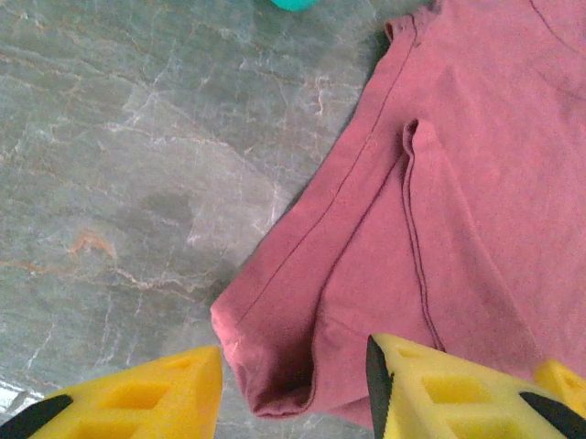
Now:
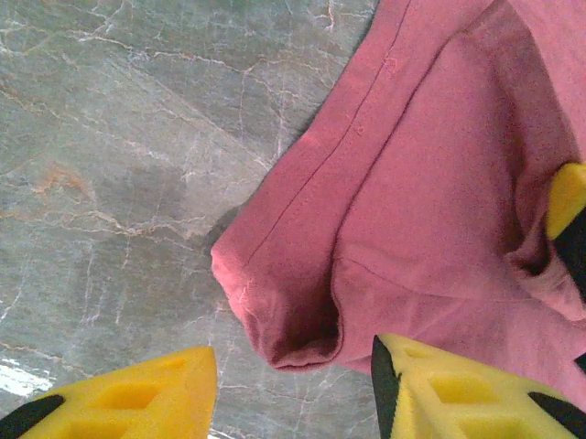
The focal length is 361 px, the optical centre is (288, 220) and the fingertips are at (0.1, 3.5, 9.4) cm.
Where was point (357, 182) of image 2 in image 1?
[340, 249]
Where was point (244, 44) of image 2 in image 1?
[245, 128]
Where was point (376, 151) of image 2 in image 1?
[357, 221]
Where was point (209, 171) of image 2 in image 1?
[212, 234]
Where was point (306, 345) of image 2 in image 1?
[284, 395]
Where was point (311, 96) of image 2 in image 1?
[302, 170]
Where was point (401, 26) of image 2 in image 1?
[381, 113]
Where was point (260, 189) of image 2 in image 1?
[256, 251]
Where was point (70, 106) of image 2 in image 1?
[101, 182]
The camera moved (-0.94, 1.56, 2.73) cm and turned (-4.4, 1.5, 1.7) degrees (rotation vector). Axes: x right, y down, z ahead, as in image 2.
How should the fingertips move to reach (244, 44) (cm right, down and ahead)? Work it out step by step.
In image 1: (245, 128)
Lens distortion: small
Corrected for the turn = (245, 128) rotated by (4.4, -1.5, -1.7) degrees = (231, 99)
Parallax in y = 99 - 44 = 55 px
Pixels from centre = 99 - 220 = -121 px
Depth = (focal length * move down - pixels from centre * move ahead) / parallax = (361 * 1.56 - (-121) * 2.73) / 55 = (563.16 - (-330.33)) / 55 = 893.49 / 55 = 16.2 cm
Right of the camera = (x - centre x) * depth / focal length = (244 - 288) * 16.2 / 361 = -2.0 cm
Down from the camera = (y - centre y) * depth / focal length = (44 - 220) * 16.2 / 361 = -7.9 cm
From the fingertips = (right, down, depth) - fingertips = (-2.0, -7.9, 16.2) - (0.1, 3.5, 9.4) = (-2.1, -11.4, 6.8) cm
Would the fingertips close on that exact spot? no
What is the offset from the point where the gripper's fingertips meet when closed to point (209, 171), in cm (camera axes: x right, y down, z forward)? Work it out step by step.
In image 1: (212, 234)
Lens distortion: small
Corrected for the turn = (212, 234) rotated by (4.4, -1.5, -1.7) degrees = (202, 209)
Parallax in y = 209 - 171 = 38 px
Pixels from centre = 209 - 220 = -11 px
Depth = (focal length * move down - pixels from centre * move ahead) / parallax = (361 * 1.56 - (-11) * 2.73) / 38 = (563.16 - (-30.03)) / 38 = 593.19 / 38 = 15.6 cm
Right of the camera = (x - centre x) * depth / focal length = (209 - 288) * 15.6 / 361 = -3.4 cm
Down from the camera = (y - centre y) * depth / focal length = (171 - 220) * 15.6 / 361 = -2.1 cm
From the fingertips = (right, down, depth) - fingertips = (-3.4, -2.1, 15.6) - (0.1, 3.5, 9.4) = (-3.5, -5.6, 6.2) cm
Would the fingertips close on that exact spot? no
